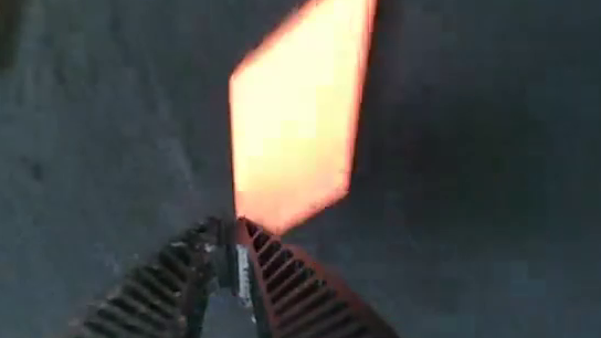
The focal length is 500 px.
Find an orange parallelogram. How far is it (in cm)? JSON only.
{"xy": [296, 90], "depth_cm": 10.9}
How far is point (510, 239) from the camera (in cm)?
12.9
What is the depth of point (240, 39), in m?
0.104
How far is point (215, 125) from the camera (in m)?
0.117
